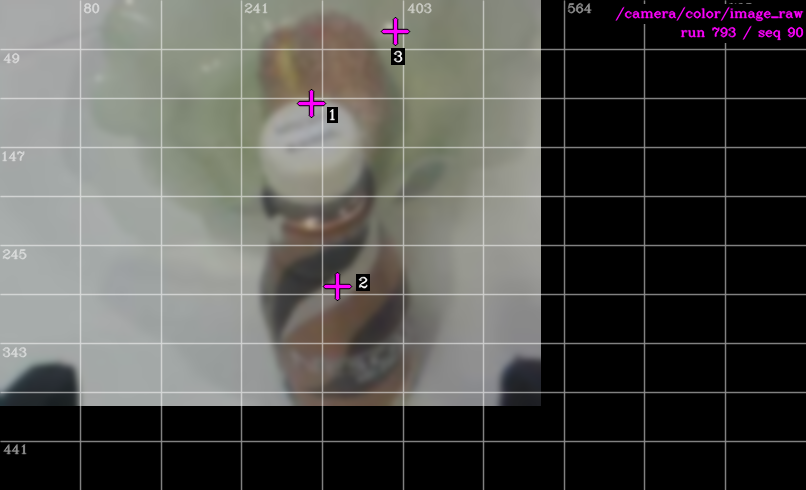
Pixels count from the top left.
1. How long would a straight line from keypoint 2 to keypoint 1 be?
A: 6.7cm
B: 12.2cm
A
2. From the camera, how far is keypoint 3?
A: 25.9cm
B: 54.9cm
B
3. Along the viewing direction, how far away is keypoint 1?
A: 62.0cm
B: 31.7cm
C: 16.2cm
B
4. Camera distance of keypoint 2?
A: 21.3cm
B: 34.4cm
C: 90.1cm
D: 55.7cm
B
